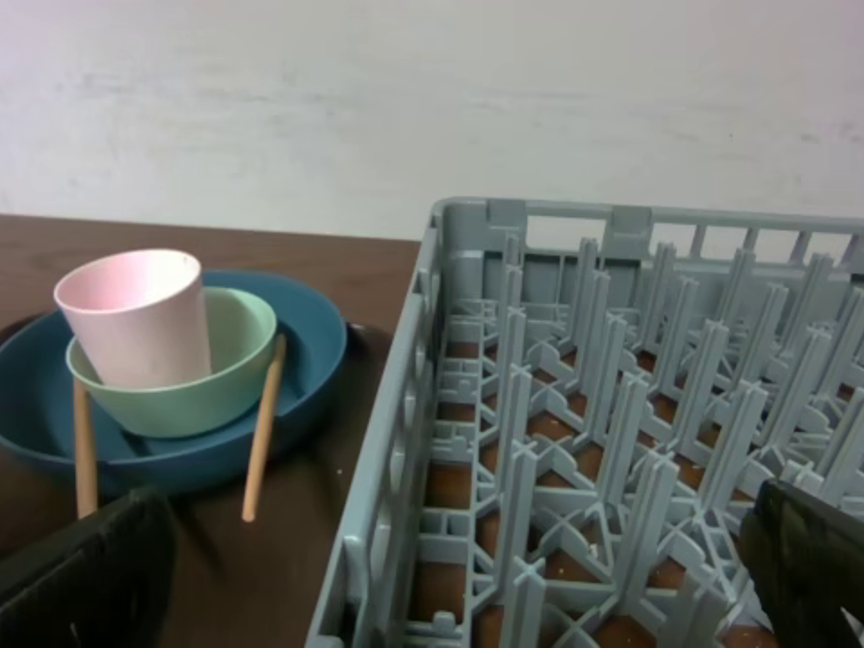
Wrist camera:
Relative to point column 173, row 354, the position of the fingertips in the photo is lower.
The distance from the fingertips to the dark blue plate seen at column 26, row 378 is 35.1 centimeters.
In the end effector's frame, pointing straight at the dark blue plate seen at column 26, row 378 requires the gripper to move down.
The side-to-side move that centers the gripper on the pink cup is 15.3 centimeters left.
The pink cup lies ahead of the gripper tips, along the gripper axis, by 20.7 centimeters.
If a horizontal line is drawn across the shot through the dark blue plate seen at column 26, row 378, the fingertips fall below it.
